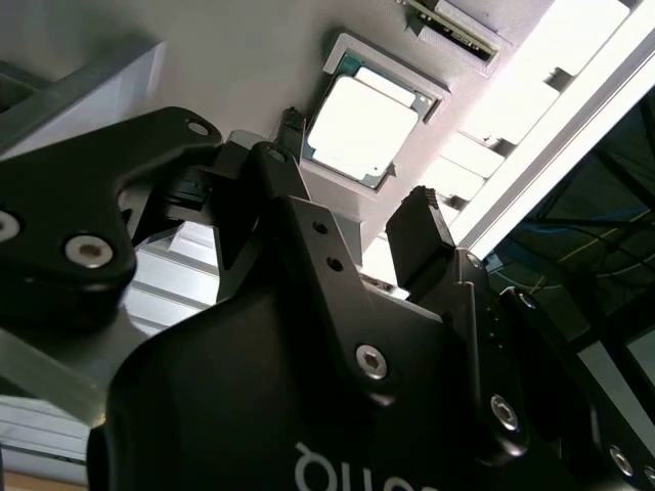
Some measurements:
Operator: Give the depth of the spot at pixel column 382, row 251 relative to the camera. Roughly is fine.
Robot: 0.26 meters or so.
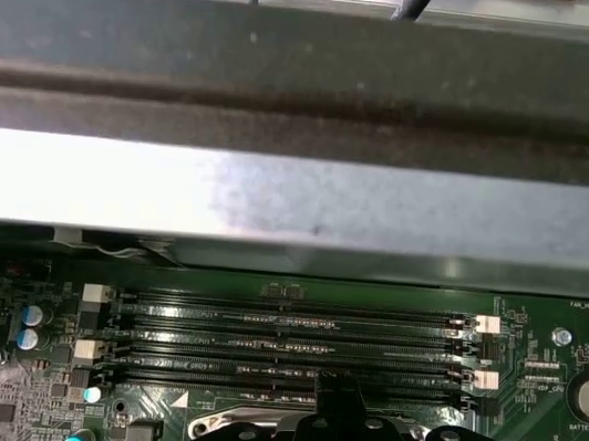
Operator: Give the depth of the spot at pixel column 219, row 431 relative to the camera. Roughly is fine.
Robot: 0.10 meters or so.
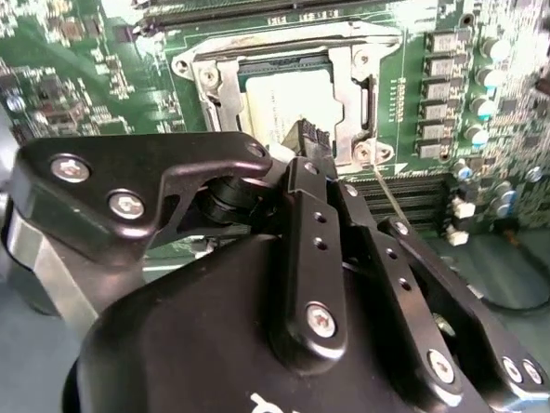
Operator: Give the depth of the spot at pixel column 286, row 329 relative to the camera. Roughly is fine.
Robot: 0.06 meters or so.
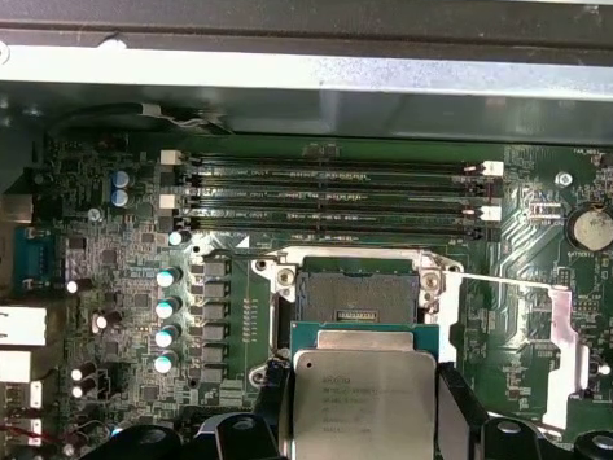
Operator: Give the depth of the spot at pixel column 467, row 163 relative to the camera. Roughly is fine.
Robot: 0.24 meters or so.
